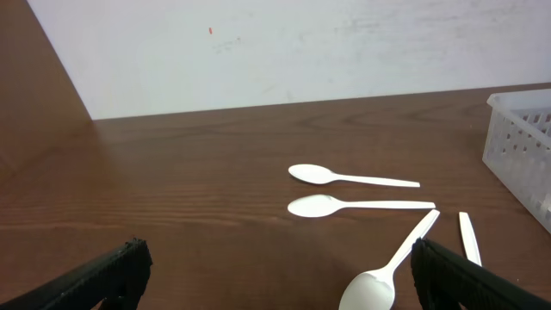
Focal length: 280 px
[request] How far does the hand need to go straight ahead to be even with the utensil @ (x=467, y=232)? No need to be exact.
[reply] 15 cm ahead.
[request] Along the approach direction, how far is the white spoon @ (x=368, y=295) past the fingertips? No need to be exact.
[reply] 9 cm in the pointing direction.
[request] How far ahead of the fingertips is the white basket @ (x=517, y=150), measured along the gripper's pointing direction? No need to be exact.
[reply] 20 cm more.
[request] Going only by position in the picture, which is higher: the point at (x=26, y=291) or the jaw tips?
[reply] In the picture, the jaw tips appear higher than the point at (x=26, y=291).
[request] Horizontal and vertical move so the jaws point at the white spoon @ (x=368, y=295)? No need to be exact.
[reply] 8 cm right and 14 cm down, then it's aligned.
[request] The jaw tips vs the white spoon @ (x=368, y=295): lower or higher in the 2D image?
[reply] In the 2D image, the jaw tips appear higher than the white spoon @ (x=368, y=295).
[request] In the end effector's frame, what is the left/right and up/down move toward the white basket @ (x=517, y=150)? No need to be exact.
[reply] The alignment correction needed for the white basket @ (x=517, y=150) in gripper coordinates is 26 cm right and 5 cm down.
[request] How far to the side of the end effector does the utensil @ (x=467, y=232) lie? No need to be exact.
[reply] Best guess: 19 cm right.
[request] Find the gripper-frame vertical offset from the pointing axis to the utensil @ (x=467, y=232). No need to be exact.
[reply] In the tool frame, the vertical correction needed to align with the utensil @ (x=467, y=232) is 12 cm down.
